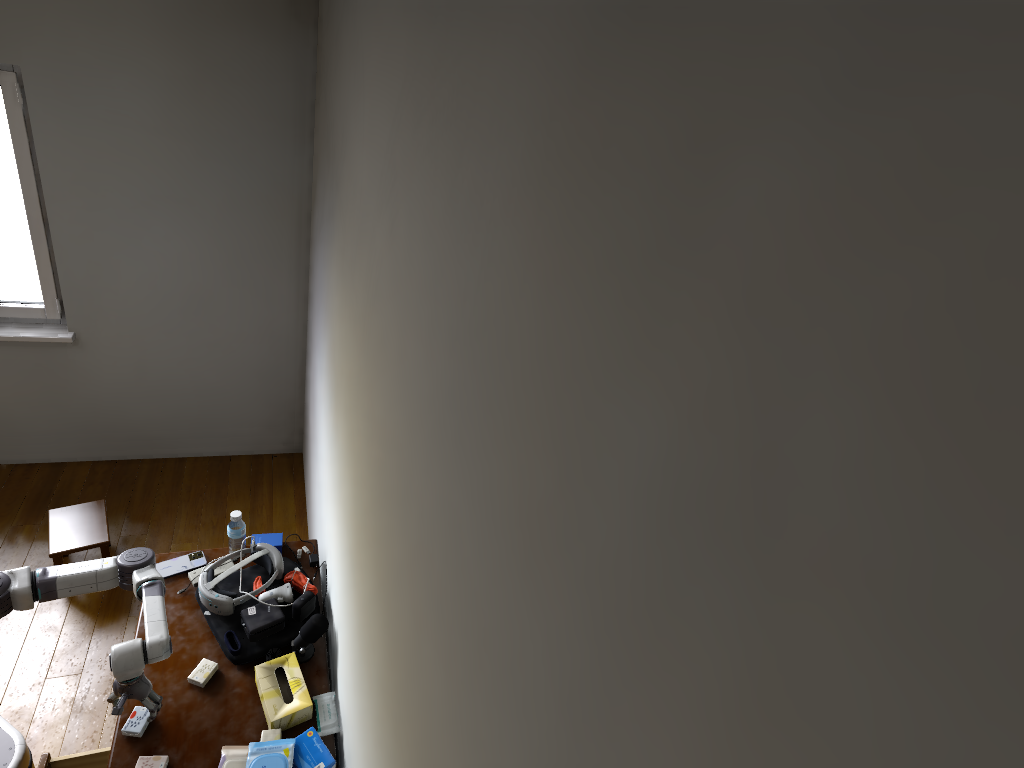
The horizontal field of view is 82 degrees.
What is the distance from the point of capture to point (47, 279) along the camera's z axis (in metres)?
2.920

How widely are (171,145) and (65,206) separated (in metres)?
0.561

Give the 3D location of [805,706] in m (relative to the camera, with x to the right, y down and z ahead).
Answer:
(0.118, 0.129, 0.238)

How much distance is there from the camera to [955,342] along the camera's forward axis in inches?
7.32

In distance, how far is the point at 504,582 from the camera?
0.542 m

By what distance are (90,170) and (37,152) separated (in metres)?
0.195

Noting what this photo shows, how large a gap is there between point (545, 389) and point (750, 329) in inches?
8.46

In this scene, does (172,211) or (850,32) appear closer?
(850,32)

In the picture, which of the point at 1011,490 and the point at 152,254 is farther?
the point at 152,254

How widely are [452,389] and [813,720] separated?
0.516m

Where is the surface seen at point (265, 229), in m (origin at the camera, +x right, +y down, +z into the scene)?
(-1.275, -0.799, 3.065)

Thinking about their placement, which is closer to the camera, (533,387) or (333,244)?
(533,387)

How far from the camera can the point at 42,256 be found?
286.2cm

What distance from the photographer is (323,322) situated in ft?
7.813

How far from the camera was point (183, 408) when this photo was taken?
3.432 metres

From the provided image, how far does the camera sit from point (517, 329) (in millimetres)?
515

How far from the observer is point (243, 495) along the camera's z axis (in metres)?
3.425

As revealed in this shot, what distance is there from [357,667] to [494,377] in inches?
46.30

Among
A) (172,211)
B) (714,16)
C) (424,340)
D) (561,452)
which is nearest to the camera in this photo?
(714,16)

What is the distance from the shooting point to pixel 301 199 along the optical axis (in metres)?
3.045

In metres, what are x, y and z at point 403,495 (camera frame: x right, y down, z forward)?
(-0.174, 0.179, 0.952)

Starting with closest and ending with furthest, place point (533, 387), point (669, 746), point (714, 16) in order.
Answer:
1. point (714, 16)
2. point (669, 746)
3. point (533, 387)

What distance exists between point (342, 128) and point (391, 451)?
1176mm
